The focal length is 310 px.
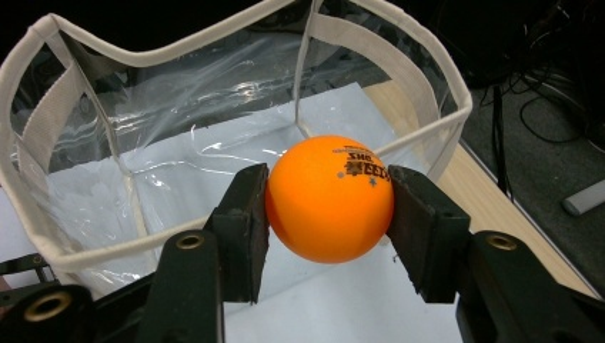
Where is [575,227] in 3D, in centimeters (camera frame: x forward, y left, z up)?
(114.2, -101.6, -21.1)

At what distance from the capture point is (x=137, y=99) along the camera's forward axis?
0.307m

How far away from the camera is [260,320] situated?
307mm

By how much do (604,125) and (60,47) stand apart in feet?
6.364

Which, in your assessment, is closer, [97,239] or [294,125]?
[97,239]

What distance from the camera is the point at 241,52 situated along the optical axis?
11.72 inches

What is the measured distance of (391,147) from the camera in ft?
0.553

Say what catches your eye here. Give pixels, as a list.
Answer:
- ball [328, 196]

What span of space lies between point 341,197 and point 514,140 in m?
1.569

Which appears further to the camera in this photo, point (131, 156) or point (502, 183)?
point (502, 183)

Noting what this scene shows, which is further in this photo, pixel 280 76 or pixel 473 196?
pixel 473 196

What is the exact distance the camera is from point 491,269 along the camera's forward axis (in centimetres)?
5.8

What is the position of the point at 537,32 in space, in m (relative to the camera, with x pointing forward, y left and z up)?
(1.478, -1.130, 0.667)

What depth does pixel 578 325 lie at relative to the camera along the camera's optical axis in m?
0.047

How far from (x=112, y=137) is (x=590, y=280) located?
4.719 feet

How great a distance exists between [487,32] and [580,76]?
612 mm

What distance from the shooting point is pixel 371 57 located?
11.62 inches

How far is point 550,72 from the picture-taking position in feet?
5.252
